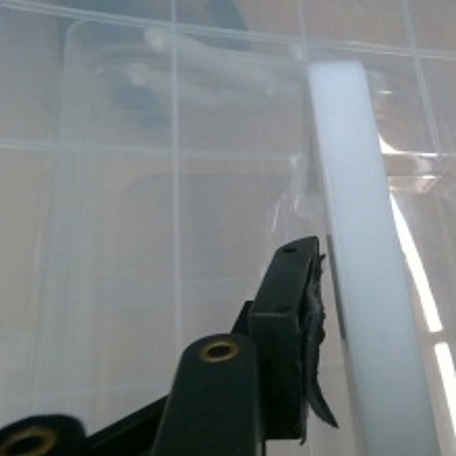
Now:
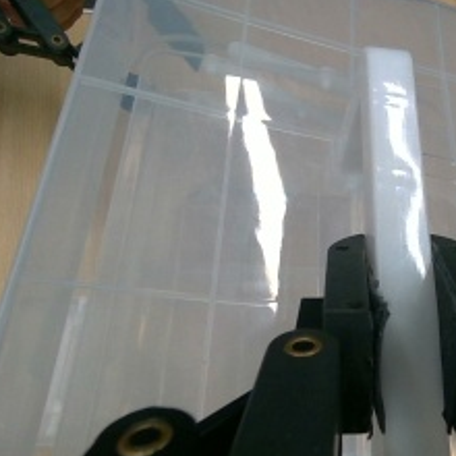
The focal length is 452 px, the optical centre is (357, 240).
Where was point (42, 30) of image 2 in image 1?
moved
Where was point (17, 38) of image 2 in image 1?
moved
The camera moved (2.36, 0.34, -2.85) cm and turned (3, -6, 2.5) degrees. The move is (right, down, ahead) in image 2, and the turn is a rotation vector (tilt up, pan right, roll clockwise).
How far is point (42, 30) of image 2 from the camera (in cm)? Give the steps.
Match in image 1: it moved, so can't triangulate
Depth by eye ≈ 21.7 cm
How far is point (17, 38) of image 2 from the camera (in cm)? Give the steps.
Match in image 1: it moved, so can't triangulate
Depth by eye ≈ 21.7 cm
